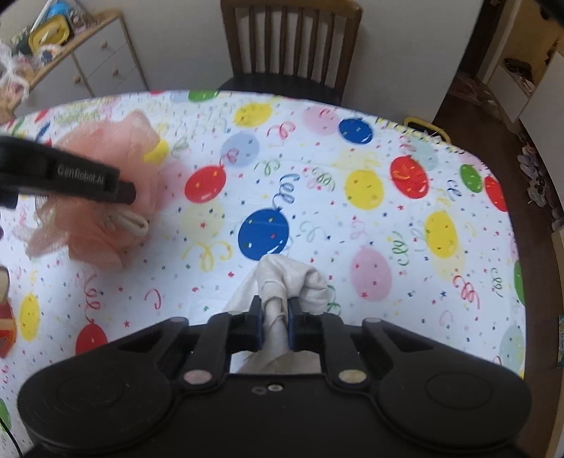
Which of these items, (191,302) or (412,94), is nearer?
(191,302)

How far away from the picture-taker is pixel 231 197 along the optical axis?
214mm

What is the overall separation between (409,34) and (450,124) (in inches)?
41.48

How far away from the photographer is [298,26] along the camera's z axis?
64.6 cm

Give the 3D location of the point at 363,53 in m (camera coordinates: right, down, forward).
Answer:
(0.300, -0.645, 0.704)

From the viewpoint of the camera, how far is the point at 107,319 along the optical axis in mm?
172

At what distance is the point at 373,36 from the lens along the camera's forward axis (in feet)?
2.079

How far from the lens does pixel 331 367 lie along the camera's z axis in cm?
6.5

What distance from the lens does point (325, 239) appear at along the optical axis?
198 mm

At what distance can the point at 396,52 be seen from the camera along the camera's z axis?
66.4cm

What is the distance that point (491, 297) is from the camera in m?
0.173

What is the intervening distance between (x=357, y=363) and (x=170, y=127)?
283mm

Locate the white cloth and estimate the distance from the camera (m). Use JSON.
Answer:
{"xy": [285, 282], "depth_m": 0.149}

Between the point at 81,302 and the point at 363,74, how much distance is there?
3.343 feet

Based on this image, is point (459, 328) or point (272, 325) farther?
point (459, 328)

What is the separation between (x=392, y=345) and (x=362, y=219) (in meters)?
0.144

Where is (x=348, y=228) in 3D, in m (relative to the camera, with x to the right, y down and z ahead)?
(0.056, -0.009, 0.201)

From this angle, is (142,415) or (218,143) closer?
(142,415)
